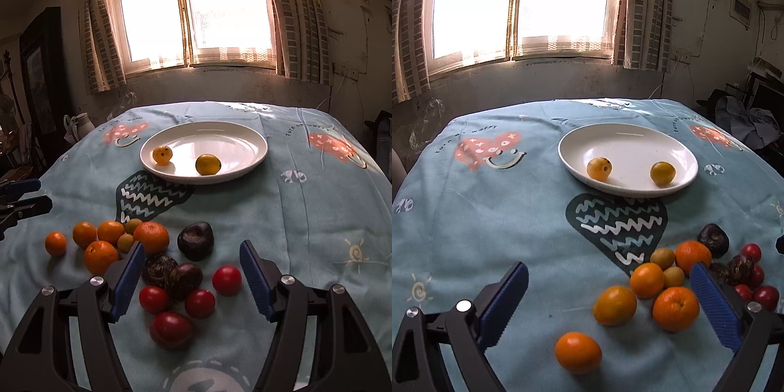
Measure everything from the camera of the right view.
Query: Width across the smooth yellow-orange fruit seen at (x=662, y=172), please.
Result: Somewhere near 3.9 cm.
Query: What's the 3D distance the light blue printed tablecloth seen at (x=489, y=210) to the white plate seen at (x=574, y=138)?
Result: Roughly 22.1 cm in a straight line.
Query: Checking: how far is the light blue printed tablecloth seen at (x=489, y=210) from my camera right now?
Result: I'd say 25.9 cm.
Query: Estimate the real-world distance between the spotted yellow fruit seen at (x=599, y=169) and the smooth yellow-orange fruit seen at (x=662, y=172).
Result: Best guess: 9.7 cm.
